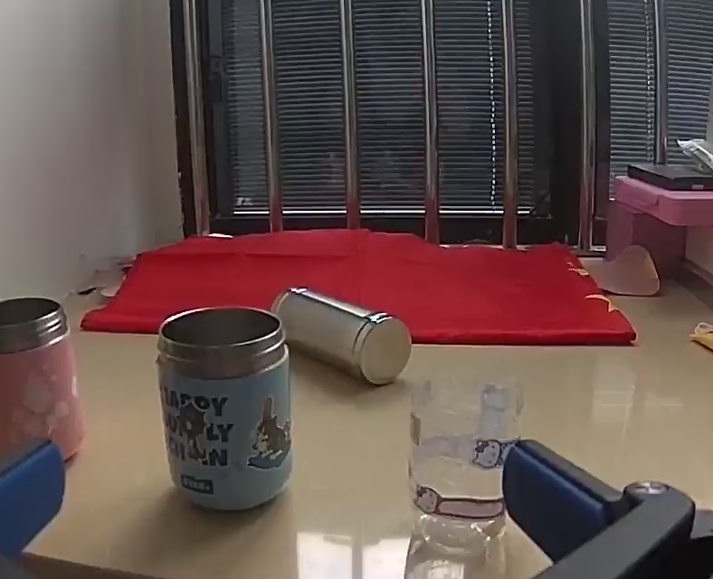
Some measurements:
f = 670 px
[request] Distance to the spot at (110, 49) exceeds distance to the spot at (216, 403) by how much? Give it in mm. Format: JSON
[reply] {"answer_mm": 658}
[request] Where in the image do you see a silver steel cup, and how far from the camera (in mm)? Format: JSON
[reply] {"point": [343, 334], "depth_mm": 608}
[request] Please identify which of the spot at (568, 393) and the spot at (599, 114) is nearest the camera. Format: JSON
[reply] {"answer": "spot at (568, 393)"}
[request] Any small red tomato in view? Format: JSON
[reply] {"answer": false}
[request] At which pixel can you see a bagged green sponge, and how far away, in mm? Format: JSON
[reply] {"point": null, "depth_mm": null}
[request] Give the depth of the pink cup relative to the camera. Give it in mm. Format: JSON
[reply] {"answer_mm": 420}
